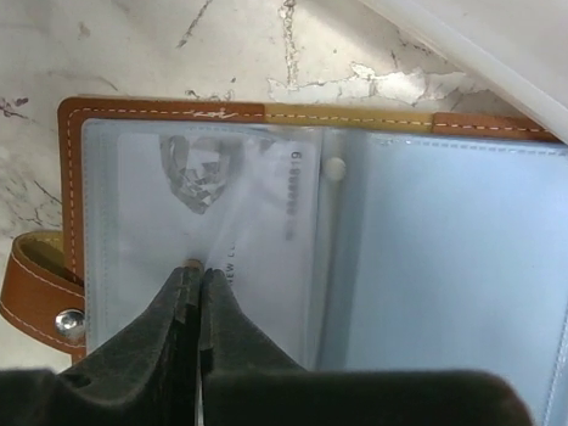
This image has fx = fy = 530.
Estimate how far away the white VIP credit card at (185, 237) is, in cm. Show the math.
Real span ≈ 6.6 cm
Opposite edges: (85, 233), (313, 244)
Apparent span = sqrt((313 - 85)^2 + (244 - 233)^2) = 228 px
Distance from the camera = focal length * real span / apparent span = 530 * 6.6 / 228 = 15.3 cm
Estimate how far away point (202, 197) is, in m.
0.149
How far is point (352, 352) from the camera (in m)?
0.155
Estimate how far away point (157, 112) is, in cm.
14.7
